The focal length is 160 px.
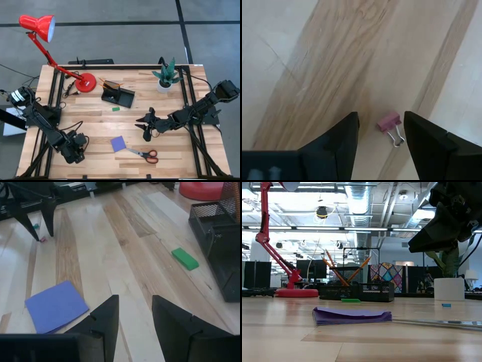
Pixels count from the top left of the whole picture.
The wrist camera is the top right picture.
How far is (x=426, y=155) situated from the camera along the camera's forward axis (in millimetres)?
73

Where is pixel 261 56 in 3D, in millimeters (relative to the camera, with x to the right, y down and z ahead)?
(-58, -20, 95)

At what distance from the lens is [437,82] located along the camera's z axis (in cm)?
11.8

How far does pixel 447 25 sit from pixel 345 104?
3.74 inches

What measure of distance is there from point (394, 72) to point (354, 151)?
58 millimetres

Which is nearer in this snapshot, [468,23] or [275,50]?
[275,50]

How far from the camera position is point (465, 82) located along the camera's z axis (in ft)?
0.402

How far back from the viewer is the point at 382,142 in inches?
4.39

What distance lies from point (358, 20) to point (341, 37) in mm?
16

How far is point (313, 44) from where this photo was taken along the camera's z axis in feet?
0.330

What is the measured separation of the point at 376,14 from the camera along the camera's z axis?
10.7 centimetres

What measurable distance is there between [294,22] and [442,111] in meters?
0.118

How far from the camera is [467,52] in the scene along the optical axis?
0.400ft

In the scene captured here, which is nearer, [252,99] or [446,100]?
[252,99]

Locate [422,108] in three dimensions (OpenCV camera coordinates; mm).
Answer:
(44, 14, 116)

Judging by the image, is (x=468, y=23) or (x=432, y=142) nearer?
(x=432, y=142)

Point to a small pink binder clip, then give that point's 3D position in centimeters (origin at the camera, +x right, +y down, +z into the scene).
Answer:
[389, 122], at (1.9, 2.3, 11.1)

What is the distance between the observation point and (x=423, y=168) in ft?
0.251
